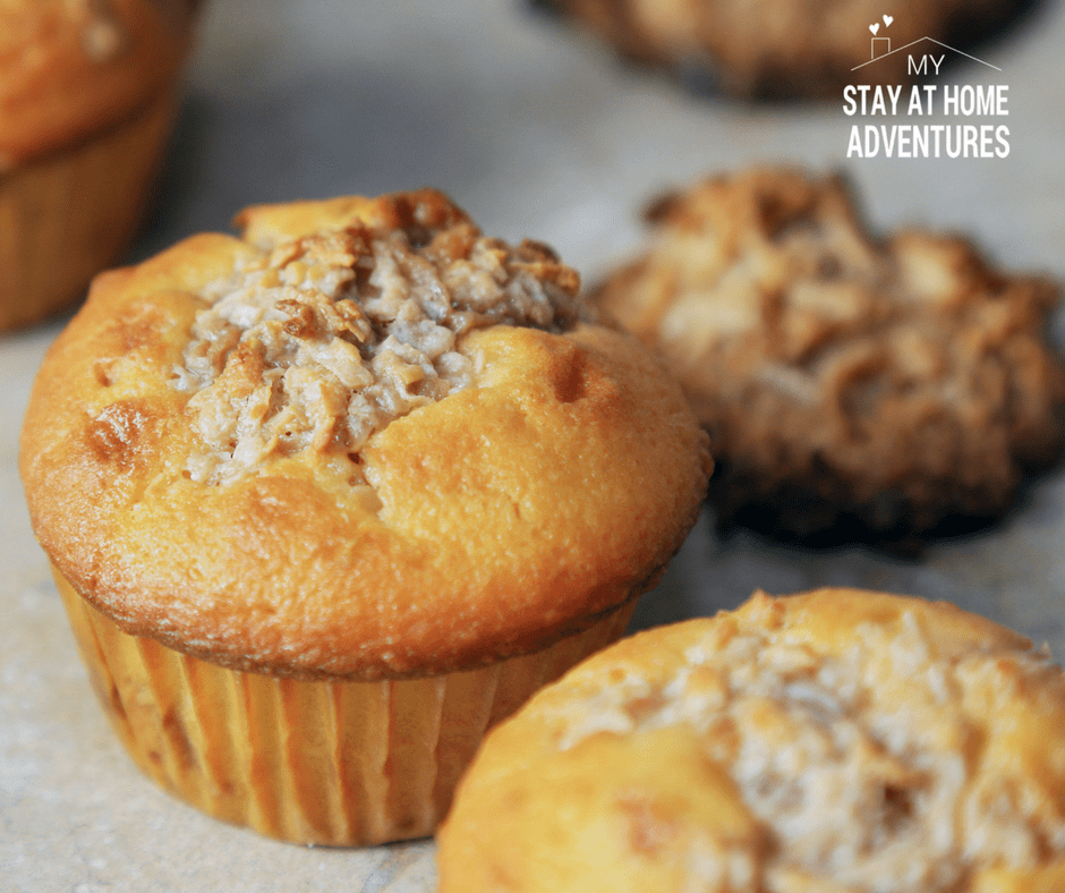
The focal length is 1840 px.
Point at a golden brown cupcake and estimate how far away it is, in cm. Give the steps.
Location: (344, 502)
Endpoints: (90, 661), (628, 338)
Apparent size = √((628 - 90)² + (661 - 338)²) = 628 px
Actual size ≈ 6.5 cm
Distance from the camera = focal length · actual size / apparent size = 1840 · 6.5 / 628 = 19.0 cm
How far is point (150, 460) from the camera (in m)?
0.188
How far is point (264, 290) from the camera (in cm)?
20.2
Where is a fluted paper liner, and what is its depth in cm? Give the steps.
Location: (308, 731)
Endpoints: (113, 722), (612, 640)
Apparent size = √((612 - 113)² + (722 - 640)²) = 506 px
Actual size ≈ 5.4 cm
Distance from the camera = focal length · actual size / apparent size = 1840 · 5.4 / 506 = 19.6 cm
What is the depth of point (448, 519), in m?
0.184
